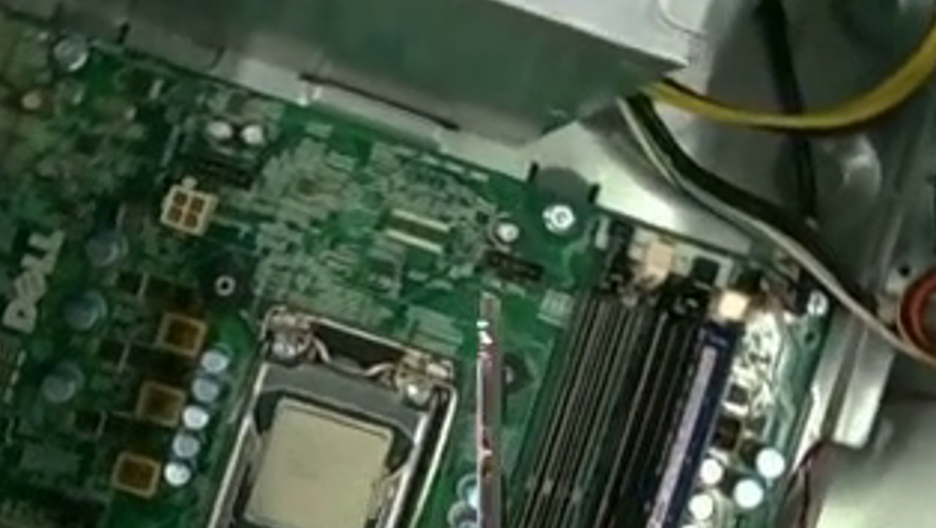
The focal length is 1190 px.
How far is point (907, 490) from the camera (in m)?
0.33
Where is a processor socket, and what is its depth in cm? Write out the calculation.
Position in the image: (332, 457)
Endpoints: (236, 433), (428, 488)
Size in pixels = √((428 − 236)² + (488 − 433)²) = 200 px
Actual size ≈ 5.1 cm
Distance from the camera = focal length × actual size ÷ size in pixels = 1190 × 5.1 ÷ 200 = 30.3 cm
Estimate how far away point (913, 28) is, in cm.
33.0
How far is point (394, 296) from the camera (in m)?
0.31
